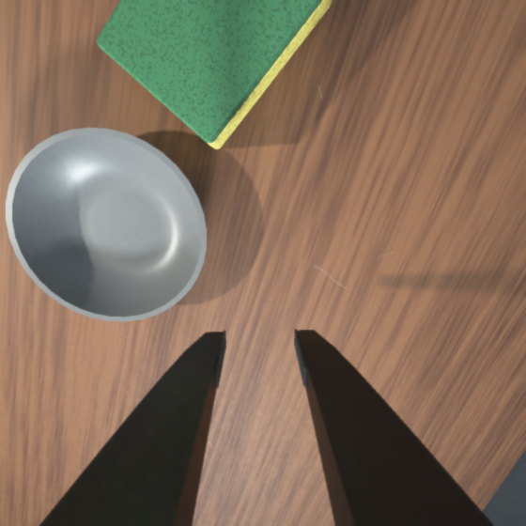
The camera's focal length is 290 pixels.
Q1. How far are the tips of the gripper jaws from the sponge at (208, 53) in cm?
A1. 11.7 centimeters

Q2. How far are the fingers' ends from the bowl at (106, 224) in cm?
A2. 11.4 centimeters

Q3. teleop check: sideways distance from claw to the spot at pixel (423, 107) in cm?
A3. 9.0 centimeters right

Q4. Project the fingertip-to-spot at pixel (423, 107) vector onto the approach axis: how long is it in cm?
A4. 6.9 centimeters

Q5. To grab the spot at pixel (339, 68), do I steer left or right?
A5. Right

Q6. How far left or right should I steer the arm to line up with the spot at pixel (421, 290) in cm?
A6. 10.6 centimeters right

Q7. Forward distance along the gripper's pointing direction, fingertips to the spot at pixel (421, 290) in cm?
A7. 7.1 centimeters

